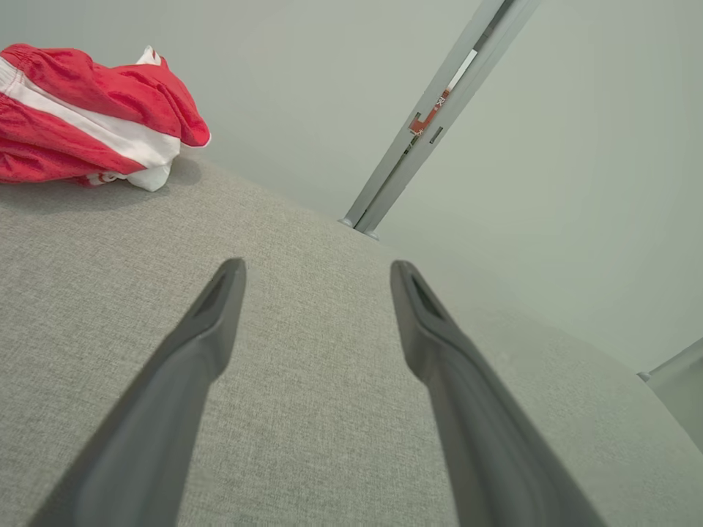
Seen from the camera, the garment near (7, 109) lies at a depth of 19 cm.
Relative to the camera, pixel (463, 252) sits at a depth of 86 cm.
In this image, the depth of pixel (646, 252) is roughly 87 cm.
